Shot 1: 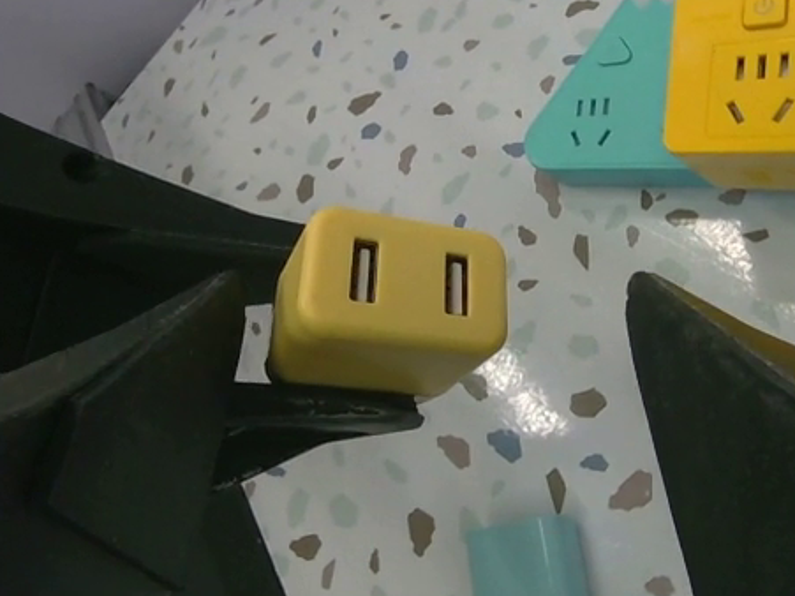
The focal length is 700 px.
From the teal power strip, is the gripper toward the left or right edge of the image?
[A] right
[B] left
[B]
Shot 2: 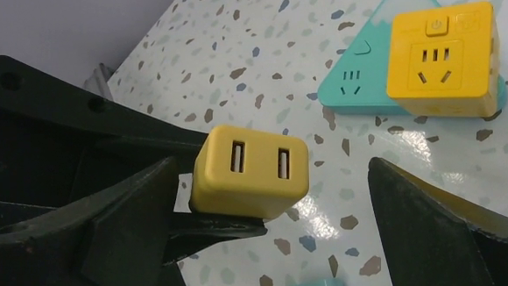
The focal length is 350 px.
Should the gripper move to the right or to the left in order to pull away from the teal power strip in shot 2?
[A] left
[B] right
[A]
